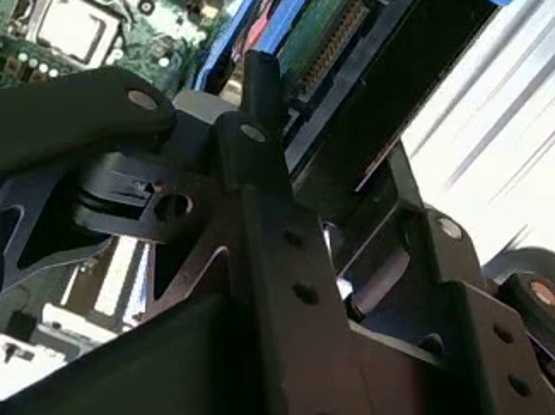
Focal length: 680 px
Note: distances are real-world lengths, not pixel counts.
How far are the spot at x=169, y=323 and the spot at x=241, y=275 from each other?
~1.1 cm.
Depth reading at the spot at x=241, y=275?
~8.6 cm.
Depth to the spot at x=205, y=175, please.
~11.3 cm.
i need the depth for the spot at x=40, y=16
~42.2 cm.
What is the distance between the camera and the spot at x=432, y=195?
~52.1 cm.
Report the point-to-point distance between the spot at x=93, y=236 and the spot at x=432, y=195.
~43.9 cm.
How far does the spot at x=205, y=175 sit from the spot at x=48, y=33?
~36.1 cm.
